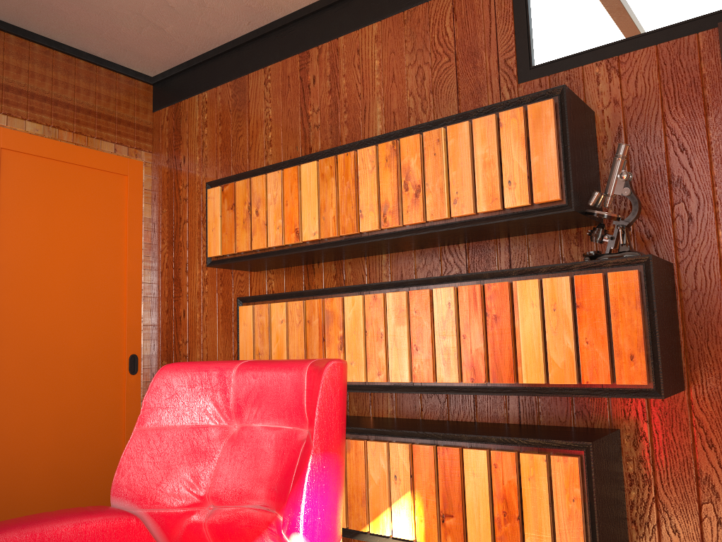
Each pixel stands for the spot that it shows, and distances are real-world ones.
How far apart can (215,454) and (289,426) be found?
0.21m

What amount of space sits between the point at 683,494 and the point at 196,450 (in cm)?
144

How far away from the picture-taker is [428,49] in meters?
2.55

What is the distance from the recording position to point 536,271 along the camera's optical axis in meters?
1.91

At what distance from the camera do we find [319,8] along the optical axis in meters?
2.90

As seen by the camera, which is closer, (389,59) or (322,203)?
(322,203)

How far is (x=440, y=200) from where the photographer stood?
210 centimetres

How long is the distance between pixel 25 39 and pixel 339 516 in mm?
2949

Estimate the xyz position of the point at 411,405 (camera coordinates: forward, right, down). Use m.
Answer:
(2.48, 0.20, 0.53)

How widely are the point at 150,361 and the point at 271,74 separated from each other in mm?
1699

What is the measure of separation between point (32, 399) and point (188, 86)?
5.94ft

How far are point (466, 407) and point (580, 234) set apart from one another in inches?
29.6

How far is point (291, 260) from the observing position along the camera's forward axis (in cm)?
269

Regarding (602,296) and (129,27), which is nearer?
(602,296)

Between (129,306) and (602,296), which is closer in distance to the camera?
(602,296)

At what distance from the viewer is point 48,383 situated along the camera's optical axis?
3.05 m

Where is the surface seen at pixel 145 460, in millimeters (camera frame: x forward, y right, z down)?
(1469, -505, 443)

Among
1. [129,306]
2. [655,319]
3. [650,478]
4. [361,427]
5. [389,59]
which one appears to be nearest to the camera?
[655,319]

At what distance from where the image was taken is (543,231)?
86.1 inches

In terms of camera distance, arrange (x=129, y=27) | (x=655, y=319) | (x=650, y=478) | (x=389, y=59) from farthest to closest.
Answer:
(x=129, y=27)
(x=389, y=59)
(x=650, y=478)
(x=655, y=319)

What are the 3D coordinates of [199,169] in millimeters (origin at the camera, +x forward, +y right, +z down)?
(3373, -867, -546)

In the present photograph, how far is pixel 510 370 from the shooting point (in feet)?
6.26

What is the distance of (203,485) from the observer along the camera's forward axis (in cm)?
146
